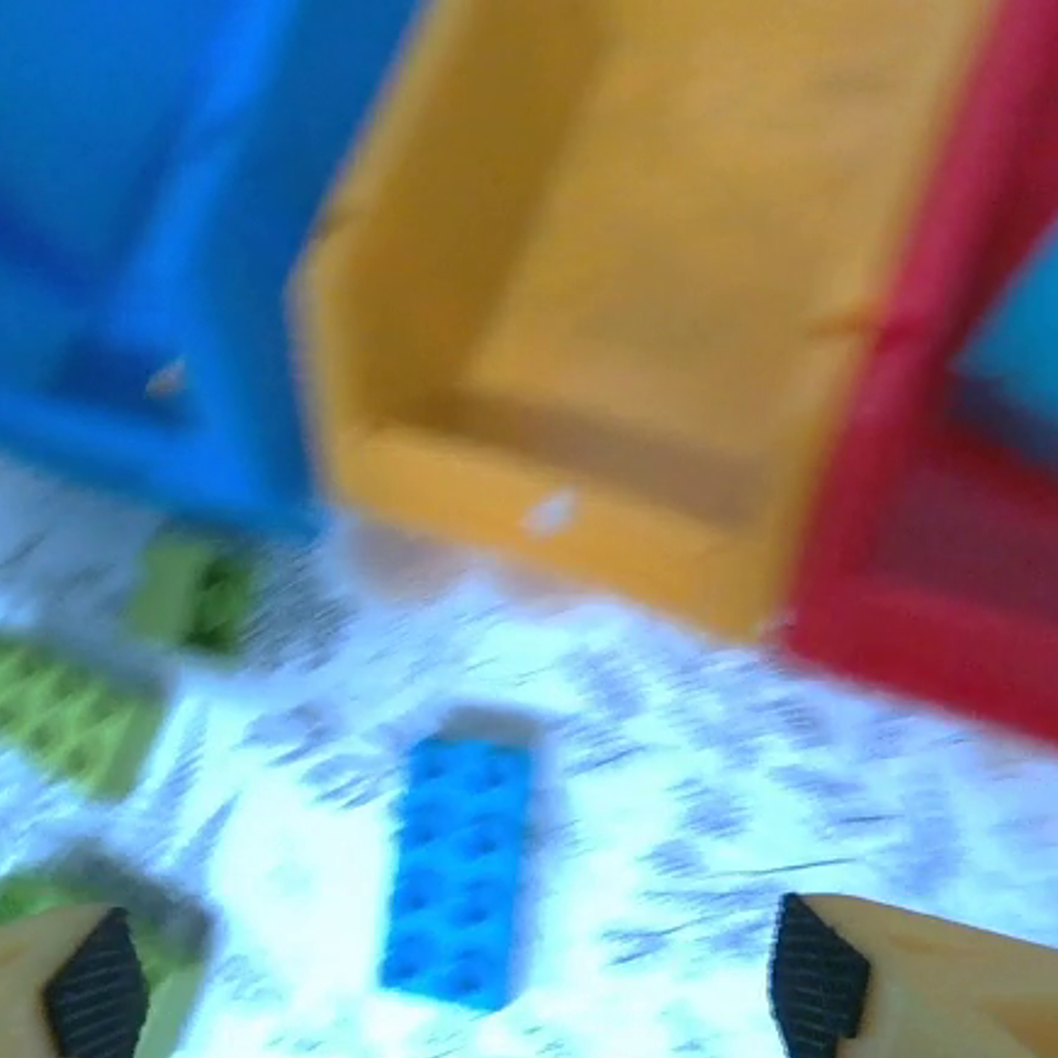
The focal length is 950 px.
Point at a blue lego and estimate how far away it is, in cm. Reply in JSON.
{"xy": [468, 796], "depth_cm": 23.6}
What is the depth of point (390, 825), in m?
0.262
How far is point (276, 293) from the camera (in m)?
0.212
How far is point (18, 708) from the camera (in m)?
0.287
